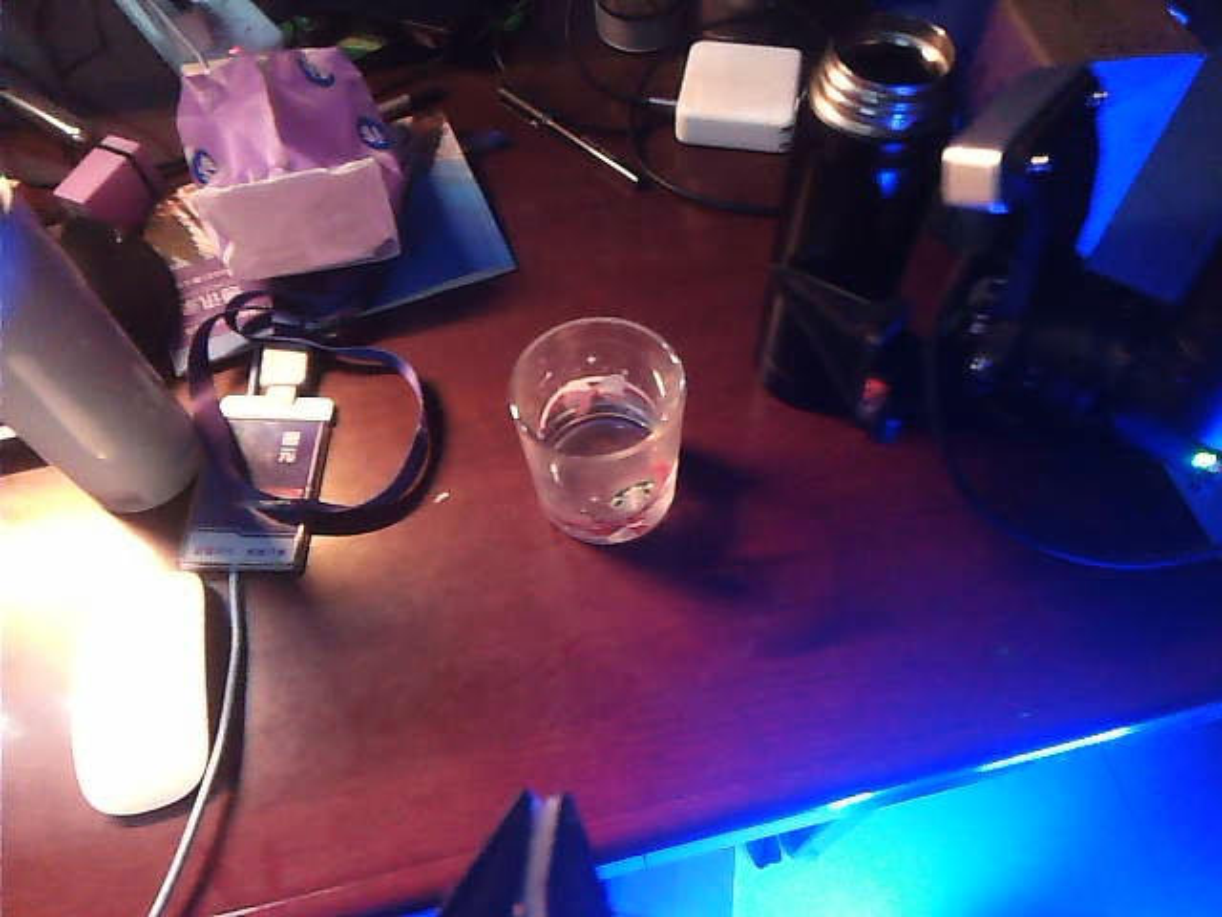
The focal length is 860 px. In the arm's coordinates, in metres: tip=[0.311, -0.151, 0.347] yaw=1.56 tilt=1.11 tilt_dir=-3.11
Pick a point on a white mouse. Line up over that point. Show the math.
White mouse: at (142, 669)
Spot straight below the gripper: below the image
Offset right in the image ≈ -0.240 m
Offset up in the image ≈ 0.122 m
Image right, in the arm's axes = (cos(yaw), sin(yaw)) = (cos(1.56), sin(1.56)) = (0.011, 1.000)
Image up, in the arm's axes = (-sin(yaw), cos(yaw)) = (-1.000, 0.011)
Move = offset right × image right + offset up × image up = -0.240 × (0.011, 1.000) + 0.122 × (-1.000, 0.011) = (-0.125, -0.239) m
New position = tip + move = (0.311, -0.151) + (-0.125, -0.239) = (0.186, -0.390) m
Distance to move = √((-0.125)² + (-0.239)²) = 0.270 m
Lined up before the move (within 0.02 m)? 0.270 ≥ 0.02, so no
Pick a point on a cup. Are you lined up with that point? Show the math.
Cup: at (596, 383)
Spot straight below the gripper: below the image
Offset right in the image ≈ -0.029 m
Offset up in the image ≈ 0.251 m
Image right, in the arm's axes = (cos(yaw), sin(yaw)) = (cos(1.56), sin(1.56)) = (0.011, 1.000)
Image up, in the arm's axes = (-sin(yaw), cos(yaw)) = (-1.000, 0.011)
Move = offset right × image right + offset up × image up = -0.029 × (0.011, 1.000) + 0.251 × (-1.000, 0.011) = (-0.251, -0.026) m
New position = tip + move = (0.311, -0.151) + (-0.251, -0.026) = (0.060, -0.177) m
Distance to move = √((-0.251)² + (-0.026)²) = 0.252 m
Lined up (within 0.02 m)? 0.252 ≥ 0.02, so no
